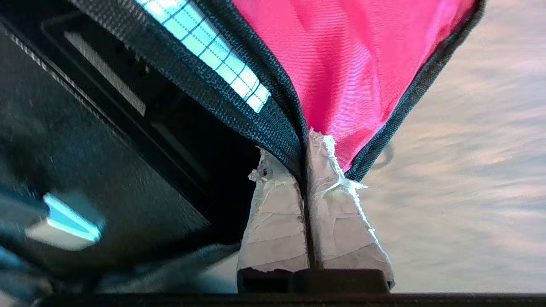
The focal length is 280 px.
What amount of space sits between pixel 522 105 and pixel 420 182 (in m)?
0.098

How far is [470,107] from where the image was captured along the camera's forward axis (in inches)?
8.41

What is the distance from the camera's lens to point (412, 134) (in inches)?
9.23

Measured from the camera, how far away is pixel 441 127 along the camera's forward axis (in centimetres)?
22.7

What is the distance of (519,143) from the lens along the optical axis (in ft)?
0.747

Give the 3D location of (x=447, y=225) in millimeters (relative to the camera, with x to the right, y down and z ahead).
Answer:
(190, 76, 298)

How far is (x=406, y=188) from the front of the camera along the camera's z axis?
270 millimetres

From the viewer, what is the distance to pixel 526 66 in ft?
0.627

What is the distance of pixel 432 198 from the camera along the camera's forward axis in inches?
10.83

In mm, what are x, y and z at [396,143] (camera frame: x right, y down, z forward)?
(108, -10, 241)

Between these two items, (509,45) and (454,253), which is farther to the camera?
(454,253)

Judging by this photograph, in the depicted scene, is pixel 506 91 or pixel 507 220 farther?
pixel 507 220

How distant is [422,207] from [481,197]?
0.175 ft

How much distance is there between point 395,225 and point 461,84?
0.548 ft

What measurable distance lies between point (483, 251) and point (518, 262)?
5.0 cm

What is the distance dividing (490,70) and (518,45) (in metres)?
0.020

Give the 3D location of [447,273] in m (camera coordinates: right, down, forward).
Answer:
(0.229, 0.156, 0.360)

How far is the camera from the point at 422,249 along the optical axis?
33.0 centimetres

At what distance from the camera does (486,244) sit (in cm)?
31.3

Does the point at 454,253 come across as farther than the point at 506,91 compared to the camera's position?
Yes

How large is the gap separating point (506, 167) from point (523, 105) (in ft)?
0.207
